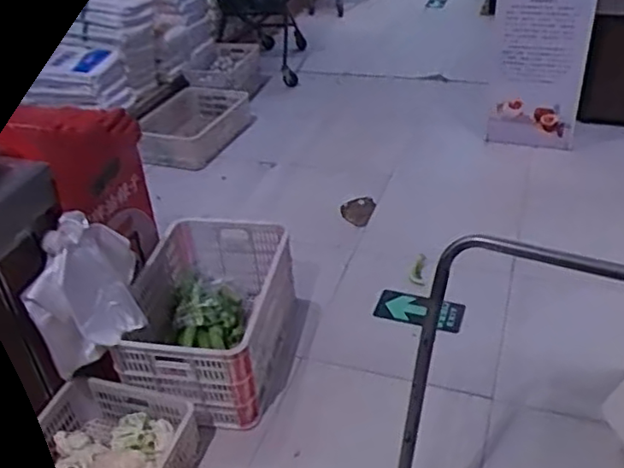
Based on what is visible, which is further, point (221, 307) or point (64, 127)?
point (221, 307)

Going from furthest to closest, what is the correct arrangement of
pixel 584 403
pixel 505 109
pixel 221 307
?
pixel 505 109 > pixel 221 307 > pixel 584 403

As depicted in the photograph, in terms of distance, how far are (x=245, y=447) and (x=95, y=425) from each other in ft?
1.40

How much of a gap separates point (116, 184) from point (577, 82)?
6.350 feet

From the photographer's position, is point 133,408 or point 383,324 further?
point 383,324

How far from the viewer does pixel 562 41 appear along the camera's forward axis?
256.8 centimetres

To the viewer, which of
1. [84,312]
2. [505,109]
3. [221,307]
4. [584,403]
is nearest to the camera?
[84,312]

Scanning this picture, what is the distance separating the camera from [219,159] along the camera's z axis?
9.152ft

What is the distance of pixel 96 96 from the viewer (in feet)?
8.93

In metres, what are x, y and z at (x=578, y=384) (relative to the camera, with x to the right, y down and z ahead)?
(0.747, 0.423, 1.774)

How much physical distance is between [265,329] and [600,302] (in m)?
1.01

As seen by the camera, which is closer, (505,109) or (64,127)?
(64,127)

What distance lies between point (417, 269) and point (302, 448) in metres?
0.75

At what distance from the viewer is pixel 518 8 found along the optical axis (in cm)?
258.6

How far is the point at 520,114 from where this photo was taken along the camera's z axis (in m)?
2.74

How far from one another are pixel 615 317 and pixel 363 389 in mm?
769

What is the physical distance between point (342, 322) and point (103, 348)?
75.5 centimetres

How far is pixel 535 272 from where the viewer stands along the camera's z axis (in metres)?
2.04

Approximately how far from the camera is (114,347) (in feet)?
5.31

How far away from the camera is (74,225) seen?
1.55 meters

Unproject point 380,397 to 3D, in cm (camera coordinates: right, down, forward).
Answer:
(20.4, 48.5, 187.2)

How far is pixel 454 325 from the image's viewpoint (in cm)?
198.6

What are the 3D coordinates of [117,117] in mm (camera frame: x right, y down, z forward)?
(-505, -303, 1641)
